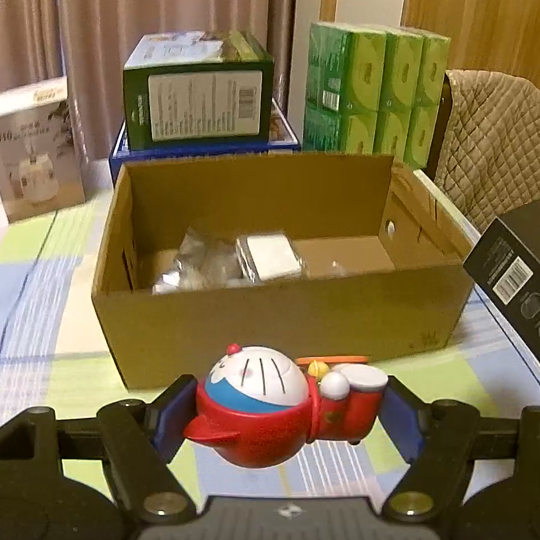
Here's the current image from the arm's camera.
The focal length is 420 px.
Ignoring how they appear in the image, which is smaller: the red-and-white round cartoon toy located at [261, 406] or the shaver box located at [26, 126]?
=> The red-and-white round cartoon toy.
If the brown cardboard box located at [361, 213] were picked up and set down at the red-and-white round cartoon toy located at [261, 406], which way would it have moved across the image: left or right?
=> Left.
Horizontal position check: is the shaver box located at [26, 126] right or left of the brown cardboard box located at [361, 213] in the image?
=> Left.
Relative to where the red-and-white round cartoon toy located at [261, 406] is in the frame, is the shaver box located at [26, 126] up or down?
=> Up.
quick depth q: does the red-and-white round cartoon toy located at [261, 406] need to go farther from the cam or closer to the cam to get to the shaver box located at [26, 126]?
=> Farther.
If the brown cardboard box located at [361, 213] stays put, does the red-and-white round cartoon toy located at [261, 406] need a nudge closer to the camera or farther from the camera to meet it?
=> Farther.
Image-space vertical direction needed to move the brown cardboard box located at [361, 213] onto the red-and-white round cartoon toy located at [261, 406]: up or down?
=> Down.
